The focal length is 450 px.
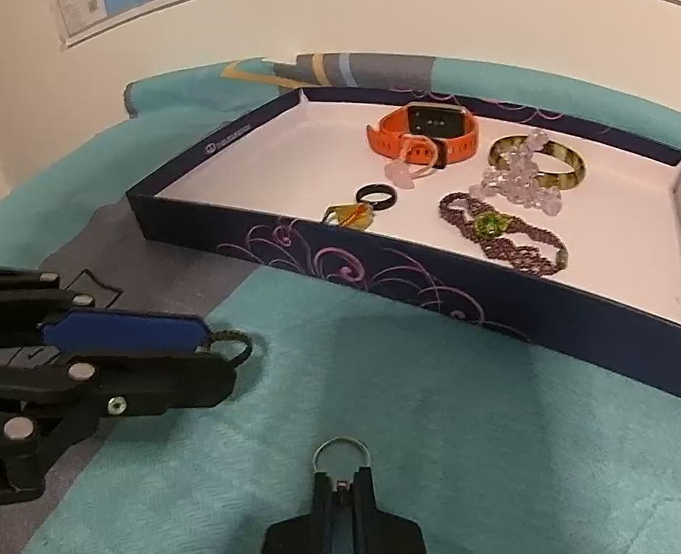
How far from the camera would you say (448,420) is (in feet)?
0.439

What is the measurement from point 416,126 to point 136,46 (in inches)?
18.11

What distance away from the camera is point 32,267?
259 mm

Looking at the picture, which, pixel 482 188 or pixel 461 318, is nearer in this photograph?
pixel 461 318

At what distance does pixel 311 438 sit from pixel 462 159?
0.668 feet

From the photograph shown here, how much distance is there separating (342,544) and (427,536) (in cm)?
2.4

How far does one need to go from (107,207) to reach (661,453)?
1.167ft

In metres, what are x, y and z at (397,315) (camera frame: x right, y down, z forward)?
(0.022, 0.015, 0.173)

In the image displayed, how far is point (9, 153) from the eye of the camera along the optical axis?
3.160 feet

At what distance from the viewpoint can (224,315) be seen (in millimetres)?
187

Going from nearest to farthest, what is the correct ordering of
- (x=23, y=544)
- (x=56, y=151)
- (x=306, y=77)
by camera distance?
(x=23, y=544) < (x=306, y=77) < (x=56, y=151)

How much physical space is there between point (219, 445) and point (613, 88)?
1.206ft

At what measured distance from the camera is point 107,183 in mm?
344

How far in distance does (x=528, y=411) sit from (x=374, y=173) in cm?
17.5

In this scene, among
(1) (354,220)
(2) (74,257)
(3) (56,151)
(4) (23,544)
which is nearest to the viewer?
(4) (23,544)

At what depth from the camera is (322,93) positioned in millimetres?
344

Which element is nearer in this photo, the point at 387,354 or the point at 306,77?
the point at 387,354

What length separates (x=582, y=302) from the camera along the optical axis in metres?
0.130

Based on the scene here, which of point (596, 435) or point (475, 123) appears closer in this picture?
point (596, 435)

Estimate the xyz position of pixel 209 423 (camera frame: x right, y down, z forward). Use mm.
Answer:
(-46, 50, 144)

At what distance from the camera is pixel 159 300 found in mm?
203

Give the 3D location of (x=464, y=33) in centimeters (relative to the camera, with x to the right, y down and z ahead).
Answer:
(10.3, -21.4, 33.1)

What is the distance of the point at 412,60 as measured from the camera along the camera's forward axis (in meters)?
0.359
